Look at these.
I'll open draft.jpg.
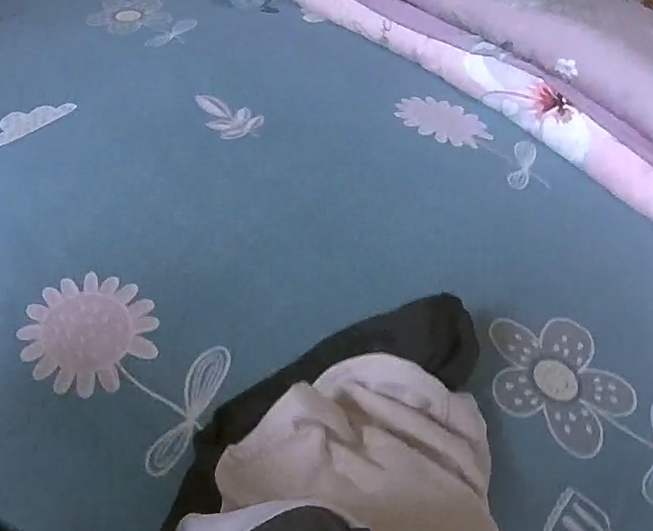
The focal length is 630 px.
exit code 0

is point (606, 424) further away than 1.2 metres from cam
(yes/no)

no

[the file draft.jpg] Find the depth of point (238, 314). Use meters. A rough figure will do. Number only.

0.60

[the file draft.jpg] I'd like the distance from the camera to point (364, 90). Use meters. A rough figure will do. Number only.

0.94

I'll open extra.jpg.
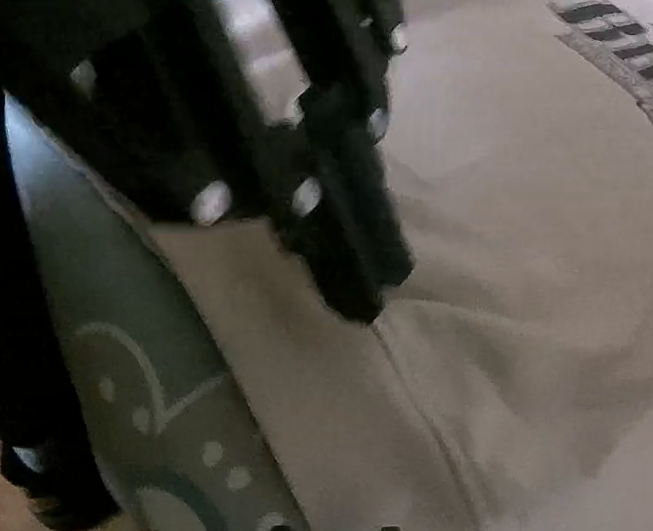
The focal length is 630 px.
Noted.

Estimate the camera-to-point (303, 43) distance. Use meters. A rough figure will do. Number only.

0.15

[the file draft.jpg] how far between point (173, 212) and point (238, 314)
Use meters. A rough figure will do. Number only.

0.16

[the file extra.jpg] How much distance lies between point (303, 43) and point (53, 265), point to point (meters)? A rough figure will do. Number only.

0.14

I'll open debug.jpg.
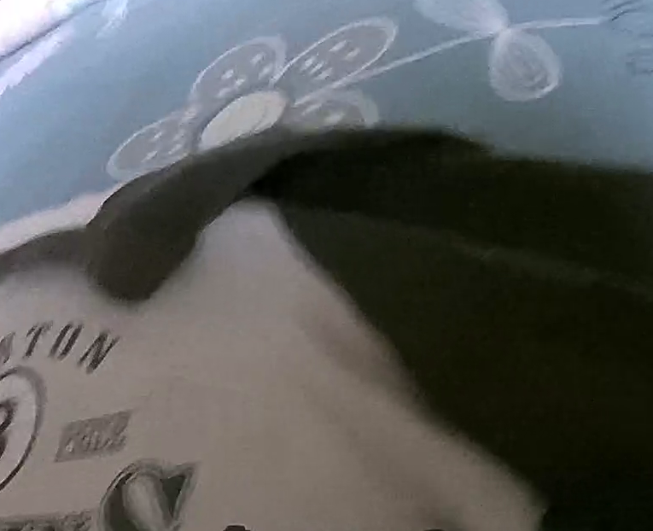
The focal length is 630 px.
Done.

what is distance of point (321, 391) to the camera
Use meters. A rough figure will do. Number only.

0.19

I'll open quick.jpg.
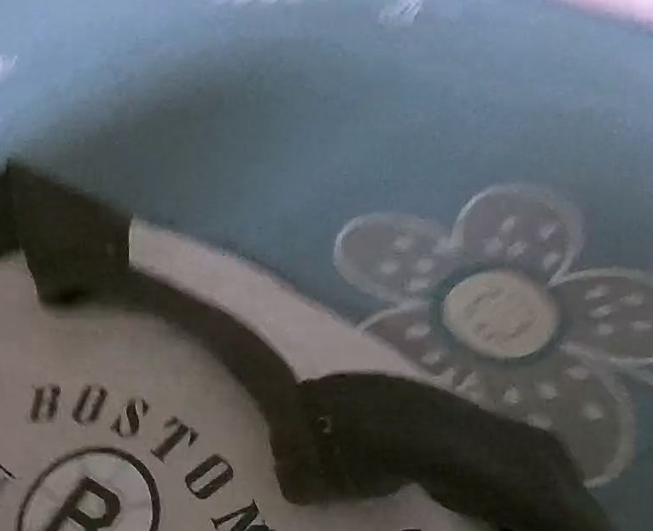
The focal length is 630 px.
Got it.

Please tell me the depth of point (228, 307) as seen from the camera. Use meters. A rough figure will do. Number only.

0.28

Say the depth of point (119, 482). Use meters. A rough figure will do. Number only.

0.22

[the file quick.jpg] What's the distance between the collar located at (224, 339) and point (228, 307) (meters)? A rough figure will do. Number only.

0.02

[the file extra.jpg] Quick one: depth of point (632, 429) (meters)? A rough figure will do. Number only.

0.19

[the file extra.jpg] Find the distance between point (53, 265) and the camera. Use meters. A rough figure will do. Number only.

0.24

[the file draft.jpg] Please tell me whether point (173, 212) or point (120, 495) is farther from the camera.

point (173, 212)

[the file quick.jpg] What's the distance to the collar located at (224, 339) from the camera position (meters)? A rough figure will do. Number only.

0.26

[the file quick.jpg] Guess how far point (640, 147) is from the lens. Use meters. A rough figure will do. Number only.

0.36

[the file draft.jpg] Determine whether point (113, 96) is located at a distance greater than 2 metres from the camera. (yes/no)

no

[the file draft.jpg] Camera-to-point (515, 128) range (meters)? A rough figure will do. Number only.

0.94

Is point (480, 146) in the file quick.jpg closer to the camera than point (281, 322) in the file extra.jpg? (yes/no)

no

